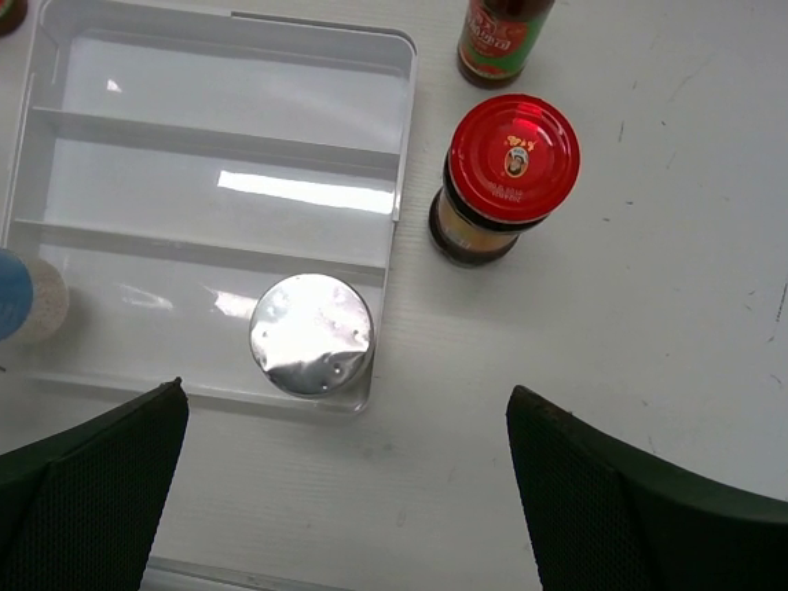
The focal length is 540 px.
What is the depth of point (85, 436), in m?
0.10
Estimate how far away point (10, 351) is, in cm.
38.1
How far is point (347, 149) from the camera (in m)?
0.40
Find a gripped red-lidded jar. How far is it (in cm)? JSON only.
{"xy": [512, 165], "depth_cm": 27.0}
